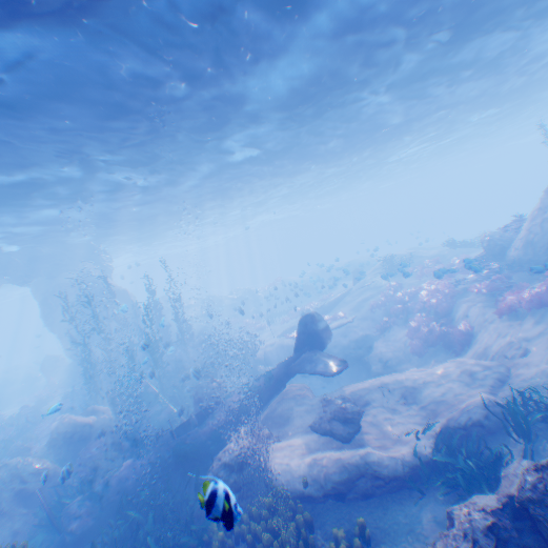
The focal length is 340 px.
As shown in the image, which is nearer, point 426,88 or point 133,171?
point 133,171

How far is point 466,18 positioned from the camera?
12573 mm

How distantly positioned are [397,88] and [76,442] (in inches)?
902

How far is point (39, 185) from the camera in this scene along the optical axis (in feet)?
51.4

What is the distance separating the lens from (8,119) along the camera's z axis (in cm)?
1007

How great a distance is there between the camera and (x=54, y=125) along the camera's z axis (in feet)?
36.6

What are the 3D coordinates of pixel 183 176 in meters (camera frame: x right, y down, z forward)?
(-5.79, -6.26, 20.99)

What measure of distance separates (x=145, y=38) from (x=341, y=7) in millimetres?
5788

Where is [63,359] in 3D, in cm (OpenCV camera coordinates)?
(-2057, 823, 3264)

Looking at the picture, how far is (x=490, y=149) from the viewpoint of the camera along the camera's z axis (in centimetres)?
5875

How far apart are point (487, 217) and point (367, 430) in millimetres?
87080

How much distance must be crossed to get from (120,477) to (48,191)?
14004mm

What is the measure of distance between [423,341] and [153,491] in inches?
554

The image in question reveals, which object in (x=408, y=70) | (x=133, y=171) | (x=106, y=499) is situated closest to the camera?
(x=106, y=499)

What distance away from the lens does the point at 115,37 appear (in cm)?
817

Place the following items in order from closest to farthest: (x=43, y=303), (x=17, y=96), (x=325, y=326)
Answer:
(x=17, y=96)
(x=325, y=326)
(x=43, y=303)

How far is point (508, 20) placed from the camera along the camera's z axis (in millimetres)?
13779

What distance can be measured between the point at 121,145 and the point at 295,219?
215ft

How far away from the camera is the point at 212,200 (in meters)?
30.7

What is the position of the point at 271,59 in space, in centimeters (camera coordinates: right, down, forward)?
(-9, -741, 1127)

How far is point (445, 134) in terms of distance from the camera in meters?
33.1

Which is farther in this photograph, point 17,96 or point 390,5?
point 390,5

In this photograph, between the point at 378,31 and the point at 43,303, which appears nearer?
the point at 378,31
